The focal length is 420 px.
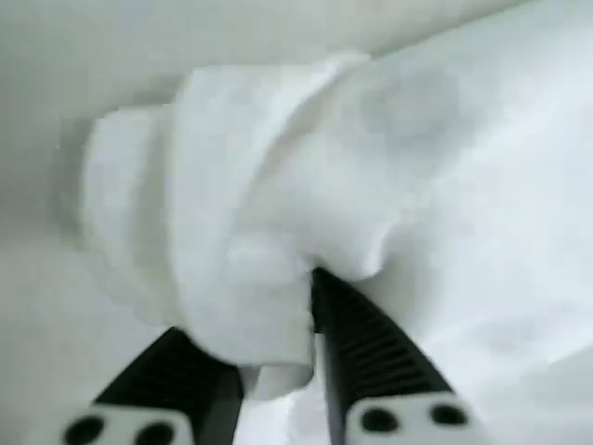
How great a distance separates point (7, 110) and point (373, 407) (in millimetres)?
114

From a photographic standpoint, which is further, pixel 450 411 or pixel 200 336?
pixel 200 336

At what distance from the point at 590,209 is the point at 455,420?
0.371ft

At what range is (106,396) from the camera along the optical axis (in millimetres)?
97

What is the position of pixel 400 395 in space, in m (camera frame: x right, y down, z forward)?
(0.024, 0.040, 0.097)

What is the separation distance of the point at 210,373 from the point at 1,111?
84 millimetres

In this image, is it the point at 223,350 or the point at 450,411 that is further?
the point at 223,350

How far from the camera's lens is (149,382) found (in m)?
0.102

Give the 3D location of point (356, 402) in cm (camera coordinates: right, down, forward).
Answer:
(1.4, 4.1, 9.5)

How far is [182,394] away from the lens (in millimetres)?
99

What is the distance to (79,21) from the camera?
98 millimetres

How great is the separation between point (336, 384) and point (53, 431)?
61 mm

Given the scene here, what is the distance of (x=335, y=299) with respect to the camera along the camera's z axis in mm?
133

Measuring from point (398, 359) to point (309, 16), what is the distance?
90mm

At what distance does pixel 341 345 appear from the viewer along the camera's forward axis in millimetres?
113

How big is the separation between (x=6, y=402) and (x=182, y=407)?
0.088 m

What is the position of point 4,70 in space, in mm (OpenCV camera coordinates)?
(-70, -36, 100)

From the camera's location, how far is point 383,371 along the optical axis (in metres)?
0.104

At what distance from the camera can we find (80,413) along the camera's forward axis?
0.087 meters

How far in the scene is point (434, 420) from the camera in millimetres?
91
